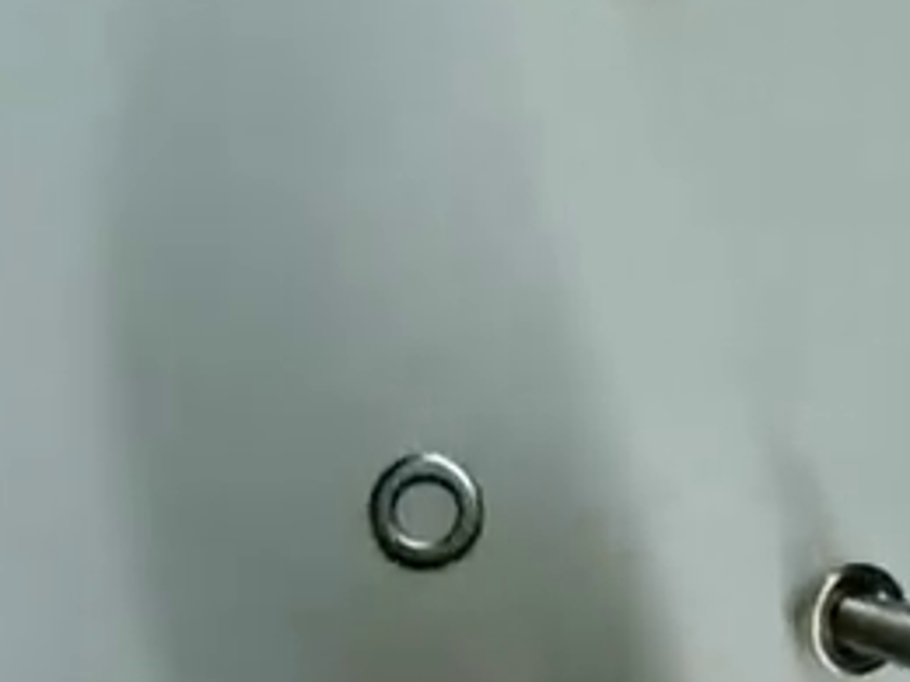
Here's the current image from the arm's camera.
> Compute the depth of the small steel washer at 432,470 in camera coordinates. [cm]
12.3
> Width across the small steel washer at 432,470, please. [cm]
1.9
